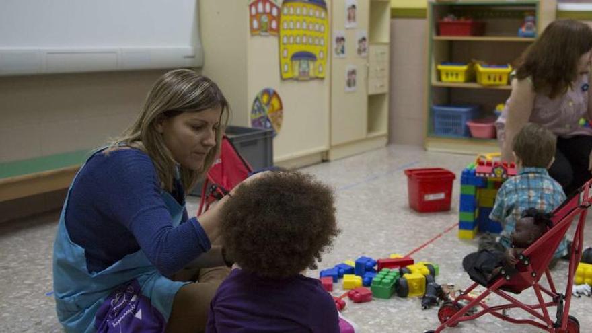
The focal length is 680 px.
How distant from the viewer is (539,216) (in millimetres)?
2223

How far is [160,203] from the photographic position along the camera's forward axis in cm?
170

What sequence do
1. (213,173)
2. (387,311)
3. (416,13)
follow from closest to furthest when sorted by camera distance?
1. (387,311)
2. (213,173)
3. (416,13)

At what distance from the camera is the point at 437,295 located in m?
2.66

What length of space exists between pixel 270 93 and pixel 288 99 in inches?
8.9

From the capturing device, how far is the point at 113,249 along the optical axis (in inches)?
74.9

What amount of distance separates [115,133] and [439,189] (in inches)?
84.7

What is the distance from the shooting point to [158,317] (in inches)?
74.5

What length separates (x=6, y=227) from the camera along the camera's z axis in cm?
378

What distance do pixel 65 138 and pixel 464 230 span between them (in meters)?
2.44

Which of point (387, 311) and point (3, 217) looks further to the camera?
point (3, 217)

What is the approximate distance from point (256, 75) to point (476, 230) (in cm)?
198

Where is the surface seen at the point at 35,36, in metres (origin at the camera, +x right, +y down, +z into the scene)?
(-1.46, -0.73, 3.77)

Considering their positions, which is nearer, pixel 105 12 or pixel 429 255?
pixel 429 255

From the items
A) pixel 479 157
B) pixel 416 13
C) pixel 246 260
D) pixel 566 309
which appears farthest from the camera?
pixel 416 13

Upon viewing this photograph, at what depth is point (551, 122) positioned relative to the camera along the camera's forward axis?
3.78 metres

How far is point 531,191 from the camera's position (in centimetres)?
296

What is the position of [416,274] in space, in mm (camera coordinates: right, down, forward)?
(494, 443, 2775)

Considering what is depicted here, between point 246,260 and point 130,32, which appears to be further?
point 130,32

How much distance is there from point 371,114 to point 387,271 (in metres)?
3.80

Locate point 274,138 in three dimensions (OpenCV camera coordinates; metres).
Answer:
(-0.16, -0.20, 5.02)

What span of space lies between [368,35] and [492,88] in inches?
46.3

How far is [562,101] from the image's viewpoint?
3.68 meters
